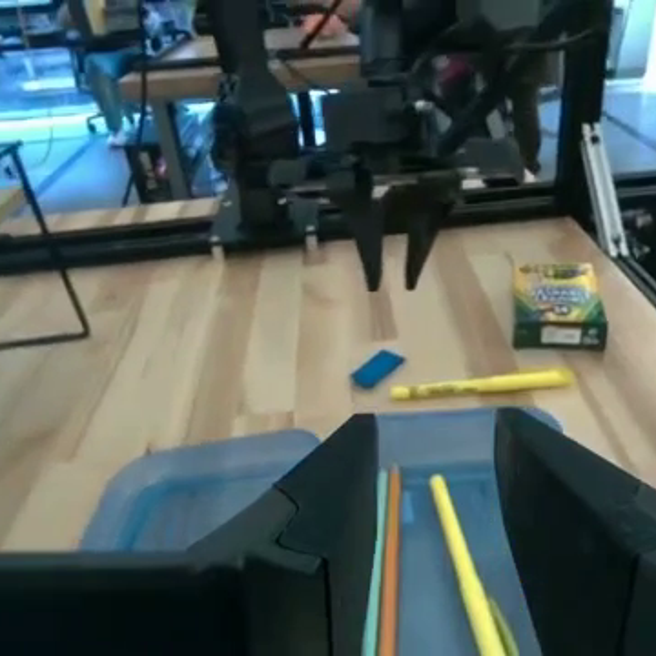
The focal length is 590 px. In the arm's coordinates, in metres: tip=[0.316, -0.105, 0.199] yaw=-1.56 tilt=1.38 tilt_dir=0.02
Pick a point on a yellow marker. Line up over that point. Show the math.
Yellow marker: at (545, 379)
Going straight down, the gripper lands: below the picture
Error right in the picture ~ 0.106 m
Error up in the picture ~ 0.280 m
Picture right, in the arm's axes = (cos(yaw), sin(yaw)) = (cos(-1.56), sin(-1.56)) = (0.011, -1.000)
Picture up, in the arm's axes = (-sin(yaw), cos(yaw)) = (1.000, 0.011)
Move = error right * picture right + error up * picture up = 0.106 * (0.011, -1.000) + 0.280 * (1.000, 0.011) = (0.281, -0.103) m
Goal = tip + move = (0.316, -0.105) + (0.281, -0.103) = (0.597, -0.208) m
Length of the move = sqrt(0.281**2 + (-0.103)**2) = 0.299 m
Lined up already (within 0.02 m)? 0.299 >= 0.02, so no
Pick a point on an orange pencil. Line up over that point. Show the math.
Orange pencil: at (396, 529)
Going straight down, the gripper lands: below the picture
Error right in the picture ~ -0.009 m
Error up in the picture ~ 0.155 m
Picture right, in the arm's axes = (cos(yaw), sin(yaw)) = (cos(-1.56), sin(-1.56)) = (0.011, -1.000)
Picture up, in the arm's axes = (-sin(yaw), cos(yaw)) = (1.000, 0.011)
Move = error right * picture right + error up * picture up = -0.009 * (0.011, -1.000) + 0.155 * (1.000, 0.011) = (0.155, 0.011) m
Goal = tip + move = (0.316, -0.105) + (0.155, 0.011) = (0.471, -0.094) m
Length of the move = sqrt(0.155**2 + 0.011**2) = 0.155 m
Lined up already (within 0.02 m)? 0.155 >= 0.02, so no
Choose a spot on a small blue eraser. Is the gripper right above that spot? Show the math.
Small blue eraser: at (387, 361)
Going straight down, the gripper lands: below the picture
Error right in the picture ~ -0.013 m
Error up in the picture ~ 0.320 m
Picture right, in the arm's axes = (cos(yaw), sin(yaw)) = (cos(-1.56), sin(-1.56)) = (0.011, -1.000)
Picture up, in the arm's axes = (-sin(yaw), cos(yaw)) = (1.000, 0.011)
Move = error right * picture right + error up * picture up = -0.013 * (0.011, -1.000) + 0.320 * (1.000, 0.011) = (0.320, 0.017) m
Goal = tip + move = (0.316, -0.105) + (0.320, 0.017) = (0.636, -0.088) m
Length of the move = sqrt(0.320**2 + 0.017**2) = 0.320 m
Lined up (within 0.02 m)? 0.320 >= 0.02, so no
